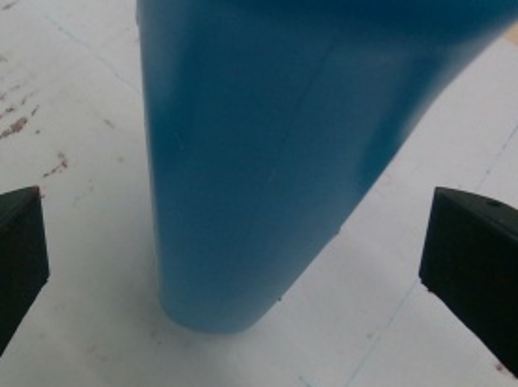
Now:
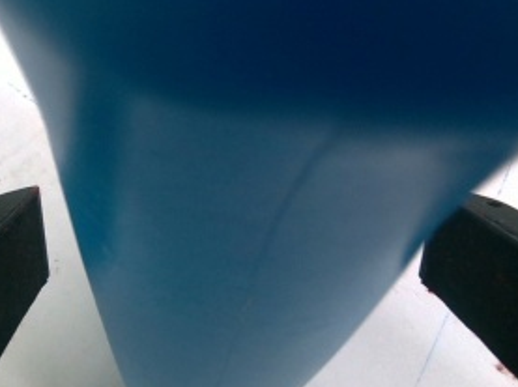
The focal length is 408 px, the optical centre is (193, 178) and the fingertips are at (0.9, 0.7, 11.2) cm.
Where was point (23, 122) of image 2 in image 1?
[58, 54]
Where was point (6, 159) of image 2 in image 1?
[44, 88]
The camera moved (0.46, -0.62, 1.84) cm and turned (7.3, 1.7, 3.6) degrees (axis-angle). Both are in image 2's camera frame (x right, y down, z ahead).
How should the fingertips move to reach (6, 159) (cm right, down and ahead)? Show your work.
In image 1: (44, 88)
Lens distortion: small
Without the rotation = (44, 88) rotated by (-7.3, -1.7, -3.6) degrees = (29, 150)
Shift in x = 29 − 6 = 23 px
Pixels from centre = 29 − 193 = -164 px
Depth = (focal length × move right − pixels from centre × move ahead) / shift = (408 × 0.46 − (-164) × 1.84) / 23 = (187.68 − (-301.76)) / 23 = 489.44 / 23 = 21.3 cm
Right of the camera = (x − centre x) × depth / focal length = (6 − 193) × 21.3 / 408 = -9.8 cm
Down from the camera = (y − centre y) × depth / focal length = (159 − 178) × 21.3 / 408 = -1.0 cm
Offset = (right, down, depth) − fingertips = (-9.8, -1.0, 21.3) − (0.9, 0.7, 11.2) = (-10.7, -1.7, 10.1) cm
Would closing now pinch that exact spot? no
